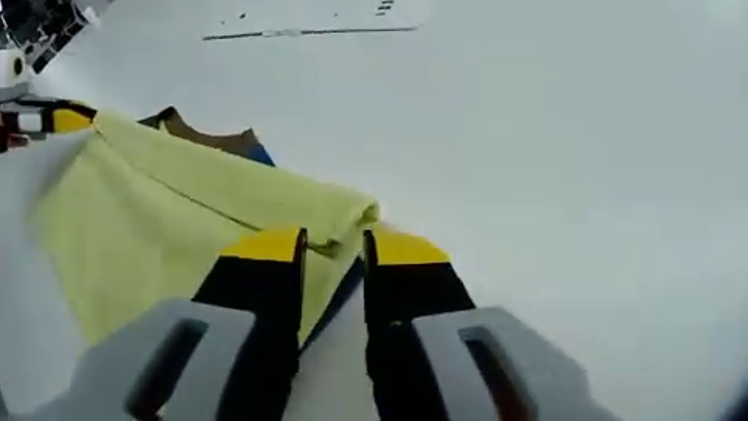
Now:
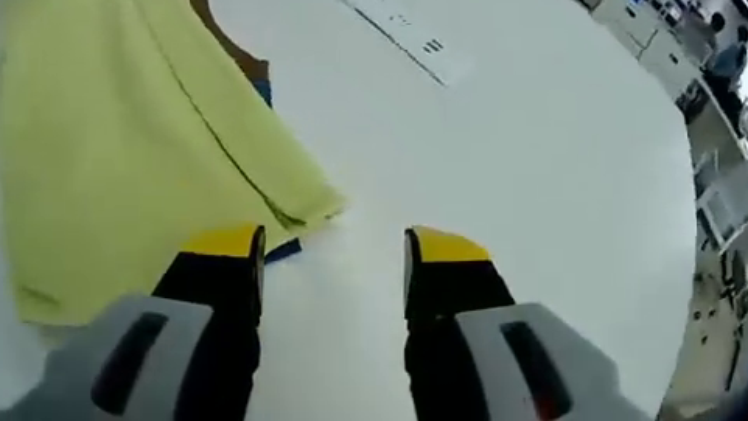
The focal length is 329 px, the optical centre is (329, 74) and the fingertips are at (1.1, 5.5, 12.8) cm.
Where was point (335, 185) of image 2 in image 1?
[352, 188]
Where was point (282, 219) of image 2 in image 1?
[321, 251]
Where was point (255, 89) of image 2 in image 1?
[249, 159]
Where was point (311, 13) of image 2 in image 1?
[270, 64]
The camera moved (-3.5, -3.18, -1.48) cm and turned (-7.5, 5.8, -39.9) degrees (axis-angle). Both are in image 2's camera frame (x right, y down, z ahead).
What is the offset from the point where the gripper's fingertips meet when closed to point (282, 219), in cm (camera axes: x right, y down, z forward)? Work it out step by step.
In image 1: (321, 251)
Lens distortion: too large to triangulate
Depth ≈ 15.4 cm
Right of the camera ≈ -2.4 cm
Down from the camera ≈ 7.3 cm
Offset = (right, down, depth) − fingertips = (-2.4, 7.3, 15.4) − (1.1, 5.5, 12.8) = (-3.5, 1.8, 2.6) cm
Between the fingers? no
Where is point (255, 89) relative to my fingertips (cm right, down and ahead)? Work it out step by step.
In image 1: (249, 159)
Lens distortion: small
With the camera's turn undone = (249, 159) rotated by (7.5, -5.8, 39.9) degrees = (194, 36)
Shift in x = 194 − 255 = -61 px
Pixels from centre = 194 − 329 = -135 px
Depth = (focal length × move right − pixels from centre × move ahead) / shift = (329 × (-3.5) − (-135) × (-1.48)) / (-61) = (-1151.5 − 199.8) / (-61) = -1351.3 / (-61) = 22.2 cm
Right of the camera = (x − centre x) × depth / focal length = (255 − 329) × 22.2 / 329 = -5.0 cm
Down from the camera = (y − centre y) × depth / focal length = (89 − 74) × 22.2 / 329 = 1.0 cm
Offset = (right, down, depth) − fingertips = (-5.0, 1.0, 22.2) − (1.1, 5.5, 12.8) = (-6.1, -4.5, 9.4) cm
Between the fingers? no
